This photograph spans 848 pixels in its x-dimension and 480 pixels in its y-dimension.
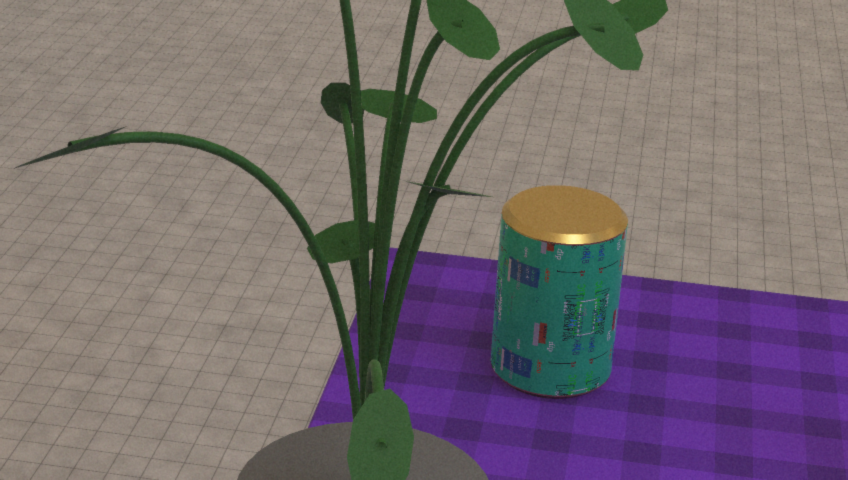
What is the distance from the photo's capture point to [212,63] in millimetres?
3849

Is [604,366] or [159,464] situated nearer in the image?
[604,366]

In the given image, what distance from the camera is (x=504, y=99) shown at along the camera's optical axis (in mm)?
3734

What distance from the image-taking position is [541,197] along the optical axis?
98.8cm

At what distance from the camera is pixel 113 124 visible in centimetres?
350.8

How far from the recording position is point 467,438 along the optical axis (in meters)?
0.954

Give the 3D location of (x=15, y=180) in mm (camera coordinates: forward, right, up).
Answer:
(3242, -794, 116)

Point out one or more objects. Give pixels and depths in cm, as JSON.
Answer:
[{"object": "can", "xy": [557, 290], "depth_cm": 95.8}]

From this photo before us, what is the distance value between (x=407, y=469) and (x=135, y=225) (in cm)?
261.0

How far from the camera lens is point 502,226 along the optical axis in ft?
3.194

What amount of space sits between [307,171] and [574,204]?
2385mm

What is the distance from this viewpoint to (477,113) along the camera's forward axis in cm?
67.0

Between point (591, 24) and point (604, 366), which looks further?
point (604, 366)

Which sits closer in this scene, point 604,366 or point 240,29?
point 604,366

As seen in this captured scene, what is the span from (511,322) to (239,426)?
1.581 meters

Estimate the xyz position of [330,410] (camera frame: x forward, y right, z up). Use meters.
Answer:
(0.973, -0.055, -0.100)

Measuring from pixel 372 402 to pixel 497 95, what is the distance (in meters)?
0.172

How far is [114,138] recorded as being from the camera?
0.568 m
